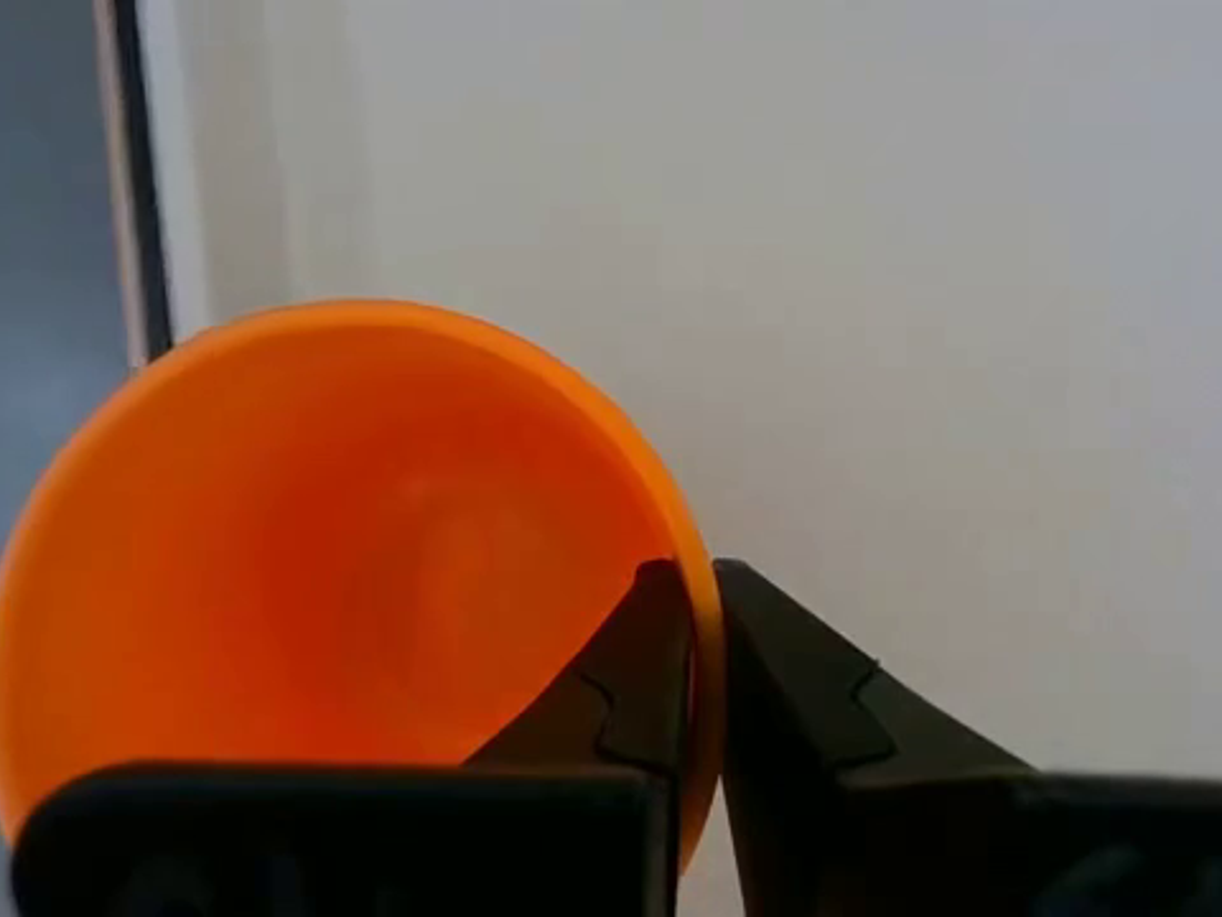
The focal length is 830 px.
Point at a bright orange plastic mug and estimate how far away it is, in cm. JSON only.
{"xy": [344, 520], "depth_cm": 13.3}
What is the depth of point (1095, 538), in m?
0.171
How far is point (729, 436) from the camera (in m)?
0.182
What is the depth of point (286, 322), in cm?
9.4
